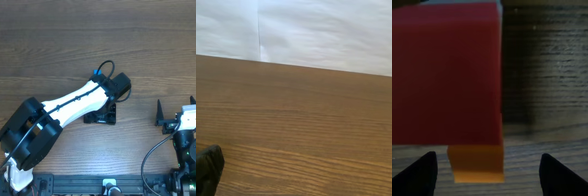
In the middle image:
- What's the depth to the white wall located at (353,32)?
- 21.7 in
- Which of these two is further from the camera: pixel (228,17), pixel (333,121)?
- pixel (228,17)
- How much depth separates pixel (197,155) from pixel (255,173)?
- 7.3 in
